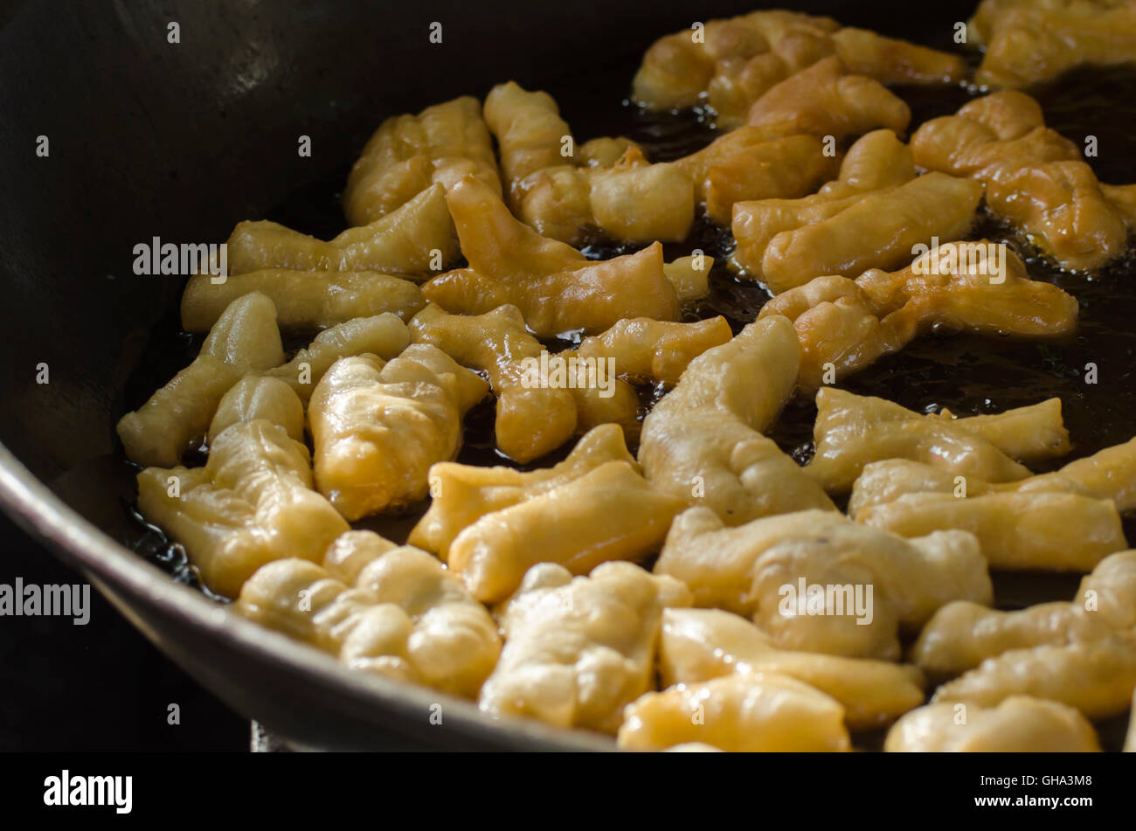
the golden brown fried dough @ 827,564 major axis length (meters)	0.08
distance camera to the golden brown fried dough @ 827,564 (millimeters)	448
